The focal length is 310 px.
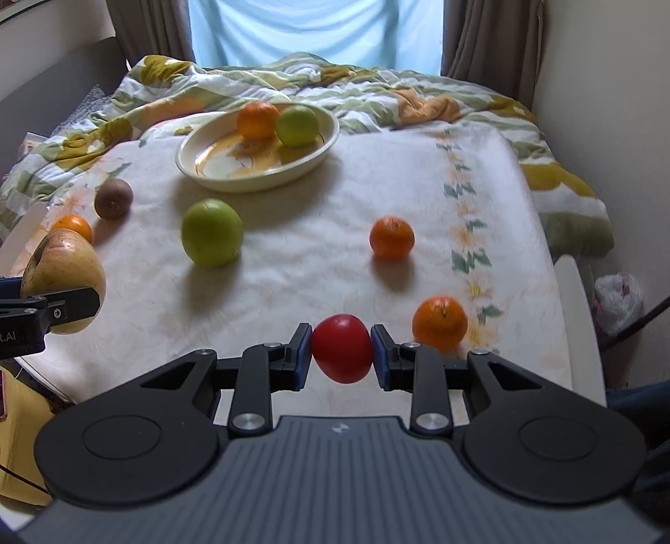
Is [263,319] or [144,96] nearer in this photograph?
[263,319]

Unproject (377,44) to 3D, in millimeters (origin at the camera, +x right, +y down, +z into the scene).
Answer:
(184, -1029, 1251)

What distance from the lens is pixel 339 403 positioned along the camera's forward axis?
17.8 centimetres

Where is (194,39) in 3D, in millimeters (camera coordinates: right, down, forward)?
(-763, -1153, 1216)

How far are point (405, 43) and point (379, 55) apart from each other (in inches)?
5.69

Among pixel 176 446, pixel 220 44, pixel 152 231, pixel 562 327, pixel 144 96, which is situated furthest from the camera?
pixel 220 44

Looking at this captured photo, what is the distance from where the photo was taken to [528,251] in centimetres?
24.2

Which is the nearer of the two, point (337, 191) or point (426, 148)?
point (337, 191)

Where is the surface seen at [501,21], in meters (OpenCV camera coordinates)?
(0.689, -1.001, 0.896)

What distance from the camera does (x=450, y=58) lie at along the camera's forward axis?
3.737 feet

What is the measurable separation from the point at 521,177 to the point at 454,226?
0.124 meters

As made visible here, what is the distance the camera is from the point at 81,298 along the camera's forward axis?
13.1 centimetres

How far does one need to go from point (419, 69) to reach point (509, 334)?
4.994 feet

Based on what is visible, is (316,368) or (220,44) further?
(220,44)

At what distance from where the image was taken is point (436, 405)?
0.063 meters

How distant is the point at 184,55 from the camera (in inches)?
47.55

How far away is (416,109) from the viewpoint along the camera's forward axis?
81.0 centimetres

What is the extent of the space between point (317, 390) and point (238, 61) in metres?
1.736

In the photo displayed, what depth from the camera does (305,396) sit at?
7.12 inches

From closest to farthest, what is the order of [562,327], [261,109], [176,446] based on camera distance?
[176,446]
[562,327]
[261,109]

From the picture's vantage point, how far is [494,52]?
1024 mm

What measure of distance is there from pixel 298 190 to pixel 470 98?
0.869 m

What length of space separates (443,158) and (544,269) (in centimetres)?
18.7
